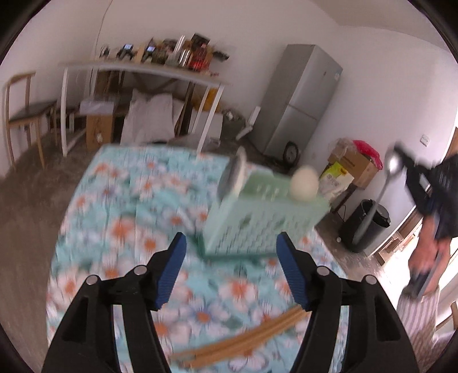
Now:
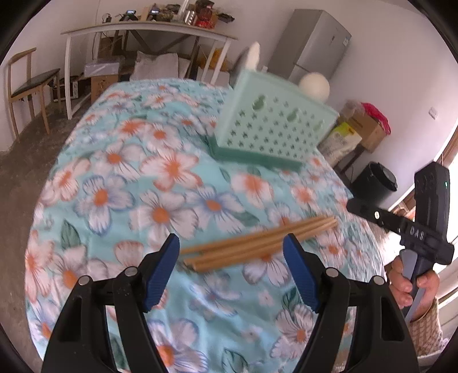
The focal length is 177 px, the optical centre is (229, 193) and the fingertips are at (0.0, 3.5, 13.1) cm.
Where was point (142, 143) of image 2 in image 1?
[135, 257]
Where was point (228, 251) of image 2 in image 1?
[216, 354]
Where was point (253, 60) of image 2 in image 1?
[239, 184]
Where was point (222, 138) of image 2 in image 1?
[210, 247]
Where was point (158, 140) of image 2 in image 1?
[149, 253]
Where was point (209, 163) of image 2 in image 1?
[198, 276]
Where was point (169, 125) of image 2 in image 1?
[158, 229]
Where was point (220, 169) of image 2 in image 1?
[209, 280]
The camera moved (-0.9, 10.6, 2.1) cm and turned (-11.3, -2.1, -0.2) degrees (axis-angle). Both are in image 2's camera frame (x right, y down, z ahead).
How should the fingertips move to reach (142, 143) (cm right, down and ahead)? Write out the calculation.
In image 1: (135, 257)
Lens distortion: too large to triangulate
Estimated depth: about 19.9 cm
Right of the camera: about -11.0 cm
Down from the camera: about -6.3 cm
From the fingertips = (right, down, depth) - fingertips = (-11.0, -6.3, 19.9) - (0.0, 3.5, 13.1) = (-11.0, -9.8, 6.8) cm
Between the fingers? no
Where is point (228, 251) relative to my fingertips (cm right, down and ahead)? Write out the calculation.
In image 1: (216, 354)
Lens distortion: too large to triangulate
Estimated depth: about 15.9 cm
Right of the camera: about -0.1 cm
Down from the camera: about 5.4 cm
From the fingertips = (right, down, depth) - fingertips = (-0.1, 5.4, 15.9) - (0.0, 3.5, 13.1) = (-0.1, 1.9, 2.8) cm
Between the fingers? no
